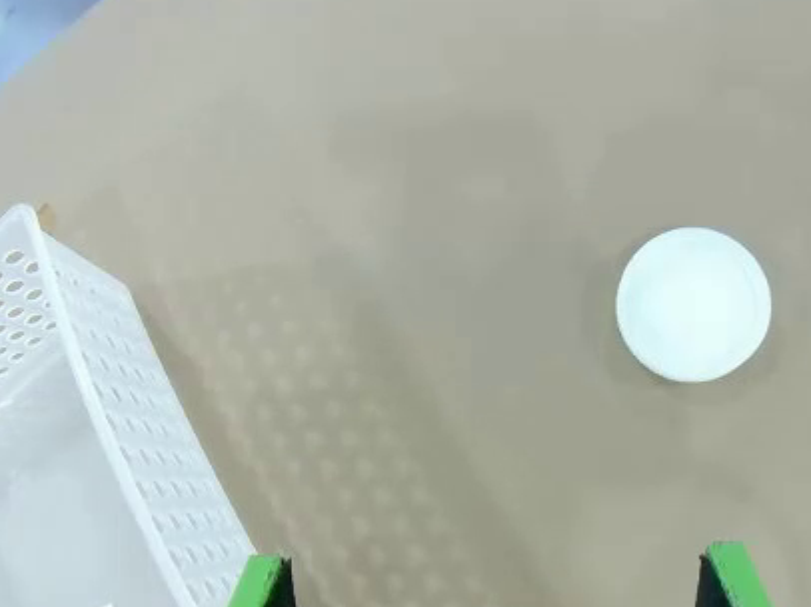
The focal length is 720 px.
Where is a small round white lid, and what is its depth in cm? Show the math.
Pixel: (692, 304)
Endpoints: (638, 250), (746, 359)
Apparent size = √((746 - 638)² + (359 - 250)²) = 153 px
Physical size ≈ 5.3 cm
Distance = focal length × physical size / apparent size = 720 × 5.3 / 153 = 24.9 cm
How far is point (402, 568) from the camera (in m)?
0.248
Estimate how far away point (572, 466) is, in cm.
24.7
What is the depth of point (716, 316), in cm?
23.9
